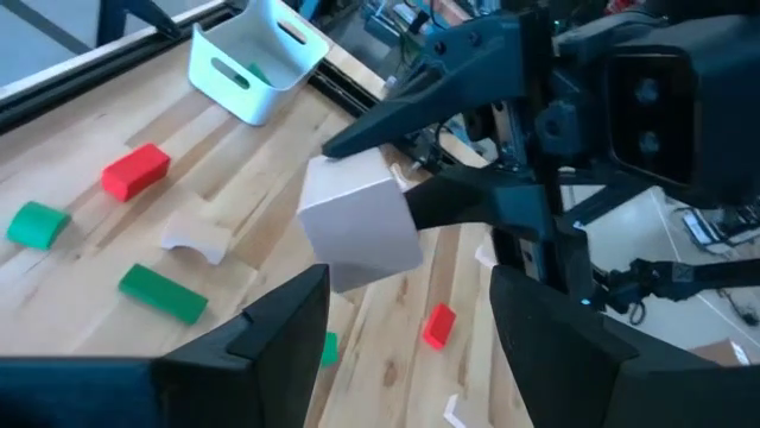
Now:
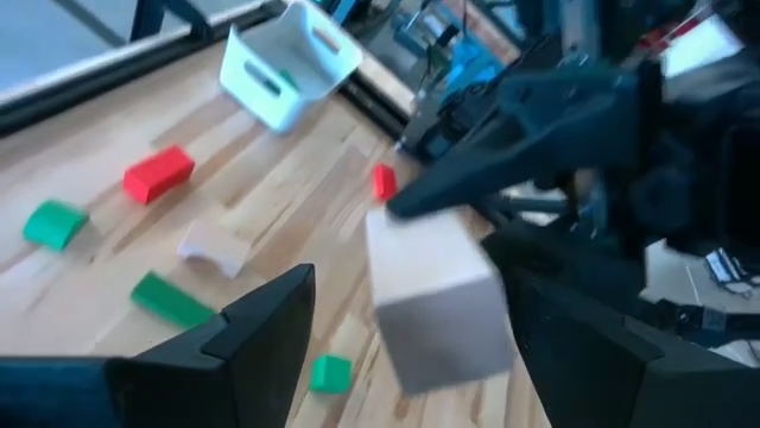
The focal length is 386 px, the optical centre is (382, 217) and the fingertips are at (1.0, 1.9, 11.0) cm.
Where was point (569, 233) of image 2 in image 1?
[495, 171]
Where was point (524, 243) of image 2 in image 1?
[456, 183]
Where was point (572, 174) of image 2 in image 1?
[494, 121]
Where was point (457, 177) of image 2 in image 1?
[382, 119]
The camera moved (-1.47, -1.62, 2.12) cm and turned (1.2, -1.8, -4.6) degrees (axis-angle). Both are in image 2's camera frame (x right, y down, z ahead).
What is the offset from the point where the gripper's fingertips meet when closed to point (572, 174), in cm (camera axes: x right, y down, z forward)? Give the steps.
In image 1: (494, 121)
Lens distortion: small
Corrected for the turn = (494, 121) rotated by (-1.2, 1.8, 4.6) degrees = (514, 138)
Parallax in x = 514 - 572 = -58 px
Pixels from centre = 514 - 382 = 132 px
Depth = (focal length * move right - pixels from centre * move ahead) / parallax = (386 * (-1.47) - 132 * 2.12) / (-58) = (-567.42 - 279.84) / (-58) = -847.26 / (-58) = 14.6 cm
Right of the camera = (x - centre x) * depth / focal length = (572 - 382) * 14.6 / 386 = 7.2 cm
Down from the camera = (y - centre y) * depth / focal length = (174 - 217) * 14.6 / 386 = -1.6 cm
Offset = (right, down, depth) - fingertips = (7.2, -1.6, 14.6) - (1.0, 1.9, 11.0) = (6.2, -3.5, 3.6) cm
Between the fingers? no
